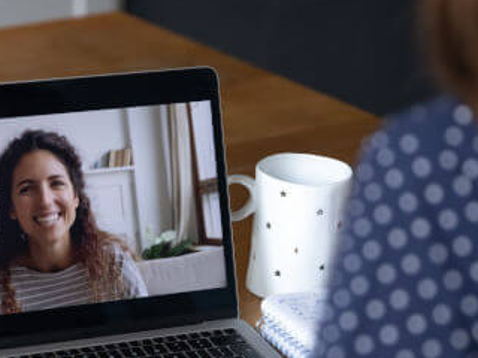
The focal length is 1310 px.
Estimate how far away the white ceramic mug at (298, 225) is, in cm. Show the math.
Edges: (290, 152), (290, 294)
Real span ≈ 13.4 cm
Span in the image = 294 - 152 = 142 px
Distance from the camera = focal length * real span / span in the image = 1310 * 13.4 / 142 = 123.6 cm
